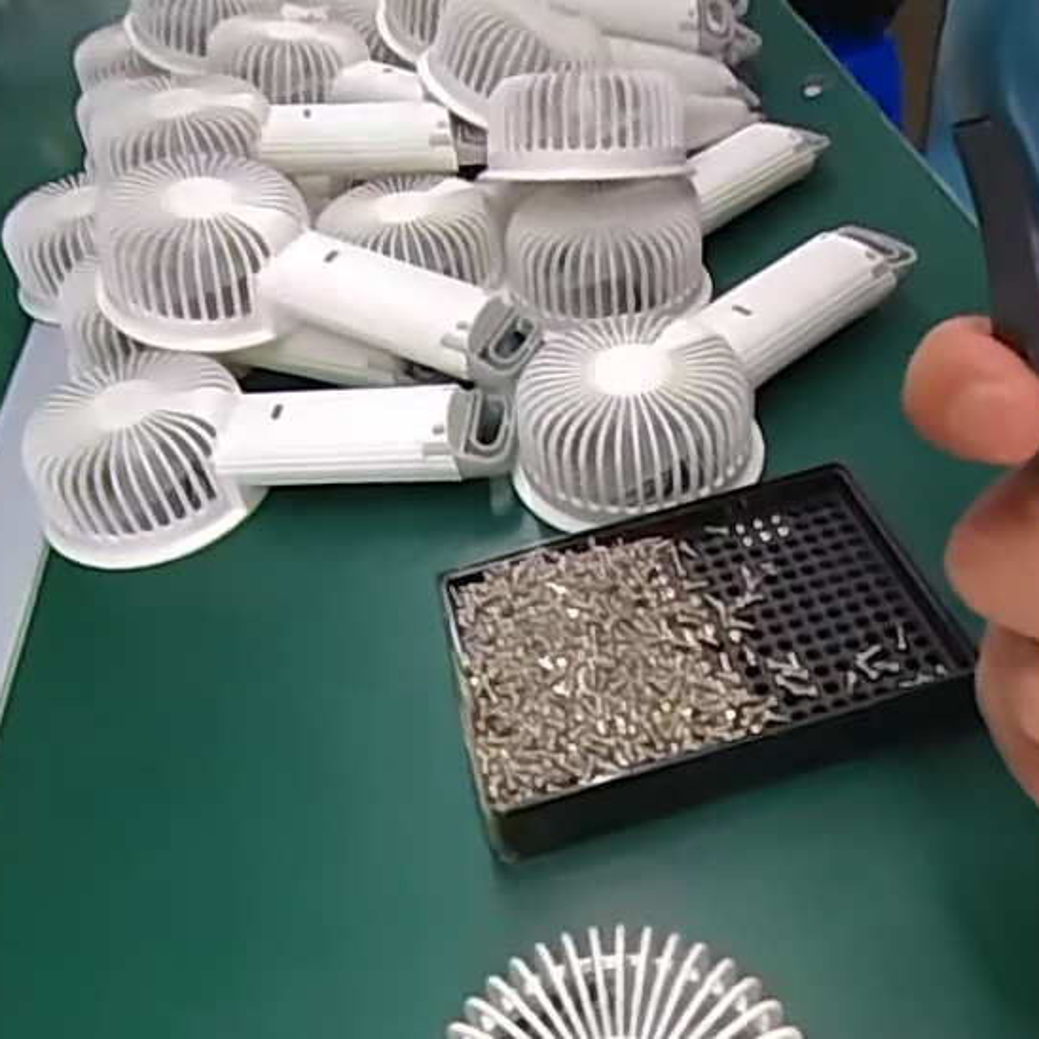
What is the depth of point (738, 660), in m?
0.299
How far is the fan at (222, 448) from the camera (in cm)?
40.2
